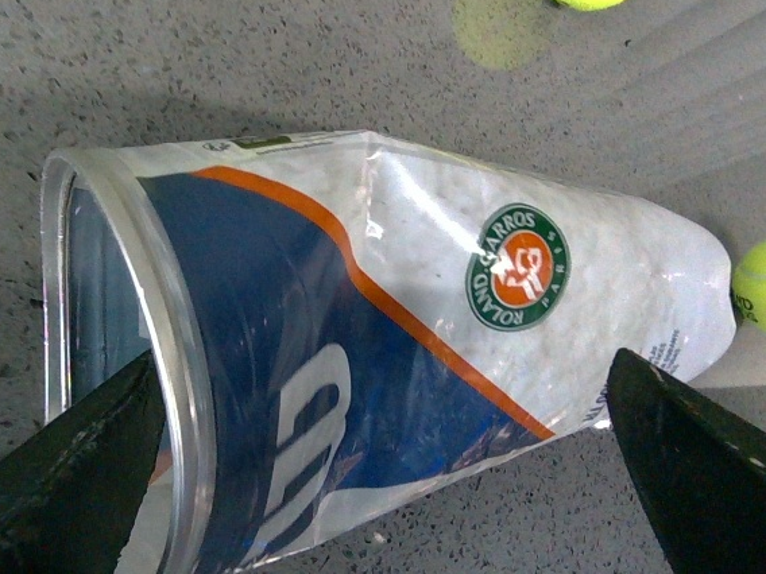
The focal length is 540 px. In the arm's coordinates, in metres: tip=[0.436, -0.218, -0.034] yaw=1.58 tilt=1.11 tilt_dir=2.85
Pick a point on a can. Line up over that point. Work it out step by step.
Can: at (359, 352)
Going straight down, the gripper lands at: (356, 381)
Offset right in the picture ≈ 0.000 m
Offset up in the picture ≈ 0.006 m
Picture right, in the arm's axes = (cos(yaw), sin(yaw)) = (cos(1.58), sin(1.58)) = (-0.009, 1.000)
Picture up, in the arm's axes = (-sin(yaw), cos(yaw)) = (-1.000, -0.009)
Move = offset right × picture right + offset up × picture up = 0.000 × (-0.009, 1.000) + 0.006 × (-1.000, -0.009) = (-0.006, 0.000) m
New position = tip + move = (0.436, -0.218) + (-0.006, 0.000) = (0.430, -0.218) m
Length of the move = √((-0.006)² + 0.000²) = 0.006 m
Lined up before moving (within 0.02 m)? 0.006 < 0.02, so yes
